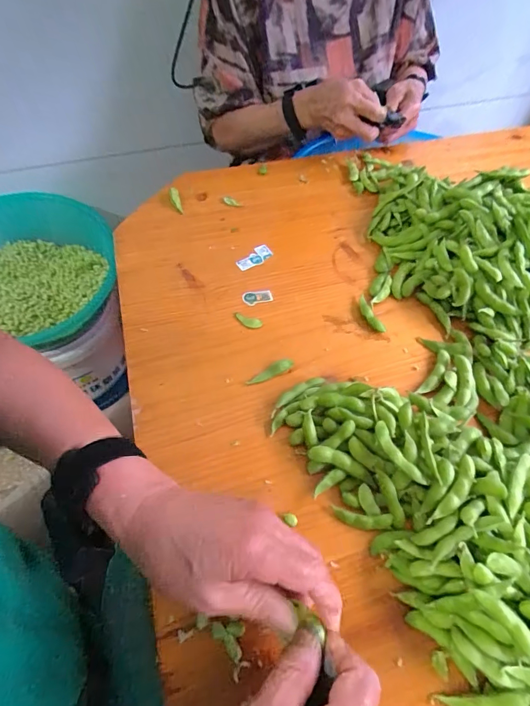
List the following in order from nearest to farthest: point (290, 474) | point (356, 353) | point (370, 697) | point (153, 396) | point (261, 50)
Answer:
point (370, 697) → point (290, 474) → point (153, 396) → point (356, 353) → point (261, 50)

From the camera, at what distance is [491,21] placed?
0.957 metres

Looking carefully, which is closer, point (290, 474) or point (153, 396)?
point (290, 474)

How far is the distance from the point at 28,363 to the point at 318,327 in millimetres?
281

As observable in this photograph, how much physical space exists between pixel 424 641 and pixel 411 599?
1.03 inches

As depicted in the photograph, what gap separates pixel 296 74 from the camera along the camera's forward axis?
695 mm

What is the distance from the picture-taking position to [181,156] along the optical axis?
97.0cm

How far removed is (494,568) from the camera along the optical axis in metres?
0.265

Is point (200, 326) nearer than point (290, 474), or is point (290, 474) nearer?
point (290, 474)

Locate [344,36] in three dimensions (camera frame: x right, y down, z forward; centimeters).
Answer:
(13.9, -55.4, 68.2)

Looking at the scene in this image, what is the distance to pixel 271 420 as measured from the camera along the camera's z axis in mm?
366

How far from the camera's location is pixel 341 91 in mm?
582

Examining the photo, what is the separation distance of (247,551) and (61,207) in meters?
1.028

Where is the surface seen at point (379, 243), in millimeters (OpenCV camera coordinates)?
(150, -144, 510)

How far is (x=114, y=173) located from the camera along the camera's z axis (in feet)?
3.297

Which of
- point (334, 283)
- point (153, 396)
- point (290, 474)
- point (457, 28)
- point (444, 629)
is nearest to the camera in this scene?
point (444, 629)

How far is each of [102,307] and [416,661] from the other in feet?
2.693

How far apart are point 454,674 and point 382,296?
1.121 ft

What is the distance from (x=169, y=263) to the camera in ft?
1.584

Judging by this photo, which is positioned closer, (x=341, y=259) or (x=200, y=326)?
(x=200, y=326)

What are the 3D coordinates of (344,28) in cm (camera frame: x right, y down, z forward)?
(13.9, -56.9, 68.3)

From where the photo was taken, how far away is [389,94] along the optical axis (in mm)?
613

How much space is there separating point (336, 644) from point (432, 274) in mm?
376
